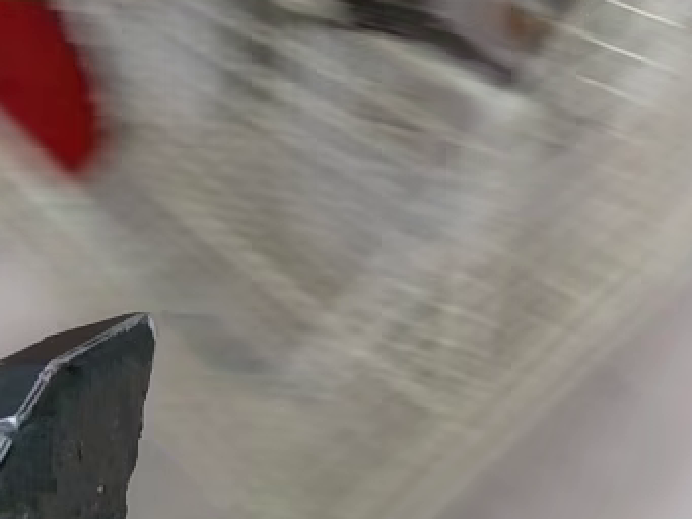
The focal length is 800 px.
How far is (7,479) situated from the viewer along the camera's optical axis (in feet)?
0.216

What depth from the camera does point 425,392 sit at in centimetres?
25.2

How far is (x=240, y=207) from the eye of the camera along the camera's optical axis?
1.035 feet

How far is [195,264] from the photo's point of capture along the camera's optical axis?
0.972ft

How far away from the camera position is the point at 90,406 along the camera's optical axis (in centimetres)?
8.3

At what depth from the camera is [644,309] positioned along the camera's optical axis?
0.908 feet

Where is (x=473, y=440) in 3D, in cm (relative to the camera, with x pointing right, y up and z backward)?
(3.8, -5.5, -23.9)

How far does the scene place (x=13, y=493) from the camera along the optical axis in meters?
0.067

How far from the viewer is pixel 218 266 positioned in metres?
0.295

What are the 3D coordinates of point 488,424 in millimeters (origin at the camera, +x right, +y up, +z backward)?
(43, -51, -242)

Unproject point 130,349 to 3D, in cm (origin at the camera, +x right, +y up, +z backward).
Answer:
(-2.6, -1.1, -9.5)

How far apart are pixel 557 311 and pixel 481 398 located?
0.047 meters

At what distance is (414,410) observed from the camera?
247mm
